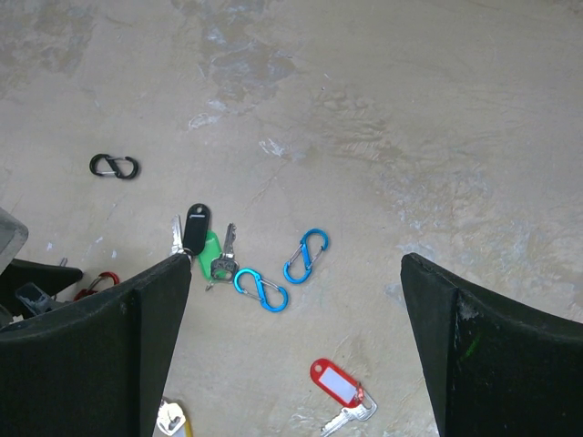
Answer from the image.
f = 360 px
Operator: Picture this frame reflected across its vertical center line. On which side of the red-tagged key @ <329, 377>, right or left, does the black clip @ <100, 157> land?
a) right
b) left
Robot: a
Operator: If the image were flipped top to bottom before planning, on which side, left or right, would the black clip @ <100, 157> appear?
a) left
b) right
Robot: a
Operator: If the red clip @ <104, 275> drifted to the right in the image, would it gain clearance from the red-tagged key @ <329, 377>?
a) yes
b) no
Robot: b
